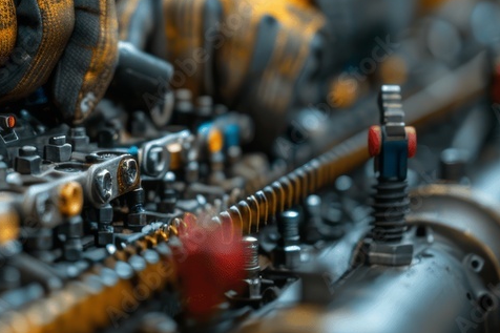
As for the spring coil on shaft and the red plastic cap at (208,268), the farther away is the spring coil on shaft.
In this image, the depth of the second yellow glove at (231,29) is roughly 84.7 cm.
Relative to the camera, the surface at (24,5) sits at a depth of 63.2 cm.
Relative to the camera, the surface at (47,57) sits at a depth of 64.2 cm.
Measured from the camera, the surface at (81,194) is 60.2 cm away.
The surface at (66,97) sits 65.2 cm from the camera.
